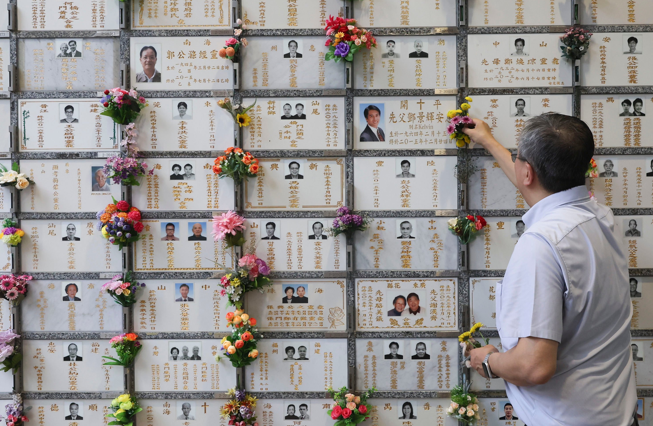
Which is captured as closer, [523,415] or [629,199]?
[523,415]

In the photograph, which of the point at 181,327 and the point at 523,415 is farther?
the point at 181,327

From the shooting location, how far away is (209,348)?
3022 mm

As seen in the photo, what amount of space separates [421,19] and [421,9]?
63 mm

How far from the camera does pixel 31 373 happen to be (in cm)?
315

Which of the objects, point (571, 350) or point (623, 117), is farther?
point (623, 117)

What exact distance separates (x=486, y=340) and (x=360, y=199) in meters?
1.18

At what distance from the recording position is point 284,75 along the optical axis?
299cm

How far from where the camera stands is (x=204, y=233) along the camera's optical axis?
9.96 ft

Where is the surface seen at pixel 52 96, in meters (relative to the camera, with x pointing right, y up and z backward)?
(-1.73, 0.74, -3.16)

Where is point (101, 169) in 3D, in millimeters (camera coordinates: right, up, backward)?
(-1414, 274, -3113)

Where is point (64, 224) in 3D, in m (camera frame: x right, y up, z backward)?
(-1.66, -0.08, -3.15)

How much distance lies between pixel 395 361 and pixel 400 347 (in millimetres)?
95

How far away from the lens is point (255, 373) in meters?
2.98

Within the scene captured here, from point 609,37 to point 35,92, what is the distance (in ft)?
12.0

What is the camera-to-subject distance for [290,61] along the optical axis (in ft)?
9.78

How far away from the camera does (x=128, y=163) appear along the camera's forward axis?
297 centimetres

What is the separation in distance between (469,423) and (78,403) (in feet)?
8.07

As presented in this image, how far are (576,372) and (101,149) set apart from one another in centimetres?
296

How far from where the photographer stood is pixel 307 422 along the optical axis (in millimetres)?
2945

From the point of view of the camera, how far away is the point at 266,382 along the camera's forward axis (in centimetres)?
298
